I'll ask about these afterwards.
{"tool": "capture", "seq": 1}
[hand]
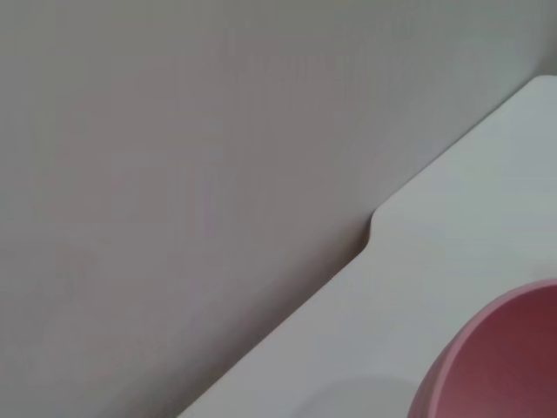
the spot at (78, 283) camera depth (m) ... 0.27
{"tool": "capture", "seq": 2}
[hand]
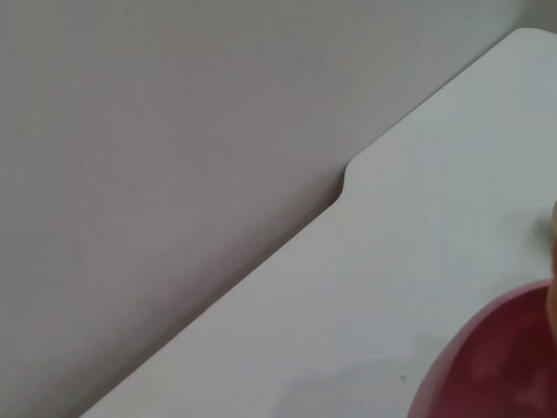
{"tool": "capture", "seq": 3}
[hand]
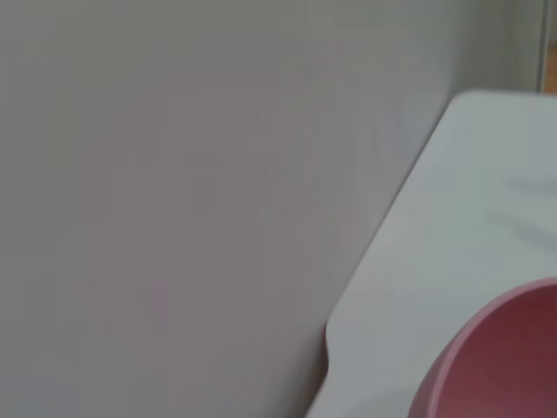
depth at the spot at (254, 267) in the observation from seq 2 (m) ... 0.46
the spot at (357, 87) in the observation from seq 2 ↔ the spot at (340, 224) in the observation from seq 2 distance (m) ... 0.12
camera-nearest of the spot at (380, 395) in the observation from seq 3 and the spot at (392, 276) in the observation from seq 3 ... spot at (380, 395) in the observation from seq 3
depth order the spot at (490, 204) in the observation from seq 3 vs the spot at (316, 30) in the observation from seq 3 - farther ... spot at (490, 204) in the observation from seq 3
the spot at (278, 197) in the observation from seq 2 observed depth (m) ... 0.44
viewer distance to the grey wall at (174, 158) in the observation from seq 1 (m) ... 0.28
